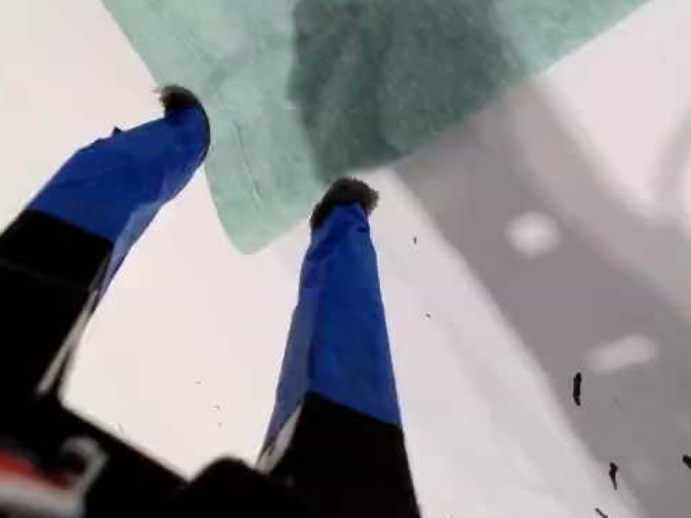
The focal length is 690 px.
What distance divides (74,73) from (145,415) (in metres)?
0.17

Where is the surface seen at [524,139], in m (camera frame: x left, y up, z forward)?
(-0.049, 0.033, 0.189)

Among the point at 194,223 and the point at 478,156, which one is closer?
the point at 478,156

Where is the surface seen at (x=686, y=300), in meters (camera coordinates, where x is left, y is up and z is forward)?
(-0.089, -0.011, 0.186)

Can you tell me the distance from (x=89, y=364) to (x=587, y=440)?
0.25m

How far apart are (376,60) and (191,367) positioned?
0.17 m

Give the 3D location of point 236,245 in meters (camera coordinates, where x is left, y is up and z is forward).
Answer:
(0.042, 0.005, 0.263)

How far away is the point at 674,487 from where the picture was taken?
211 millimetres

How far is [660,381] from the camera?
200 millimetres

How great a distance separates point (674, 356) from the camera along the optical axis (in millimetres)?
194

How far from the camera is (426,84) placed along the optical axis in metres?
0.20

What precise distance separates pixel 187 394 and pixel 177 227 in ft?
0.29

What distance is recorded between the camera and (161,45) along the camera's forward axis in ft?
0.79

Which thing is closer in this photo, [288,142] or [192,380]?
[288,142]

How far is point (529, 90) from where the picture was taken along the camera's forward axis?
0.601 feet

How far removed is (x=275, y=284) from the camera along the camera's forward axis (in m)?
0.26

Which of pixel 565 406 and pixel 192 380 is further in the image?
pixel 192 380

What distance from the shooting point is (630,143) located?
6.95 inches

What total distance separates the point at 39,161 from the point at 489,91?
212 mm

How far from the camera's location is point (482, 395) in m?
0.23

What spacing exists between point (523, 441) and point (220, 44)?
166 mm
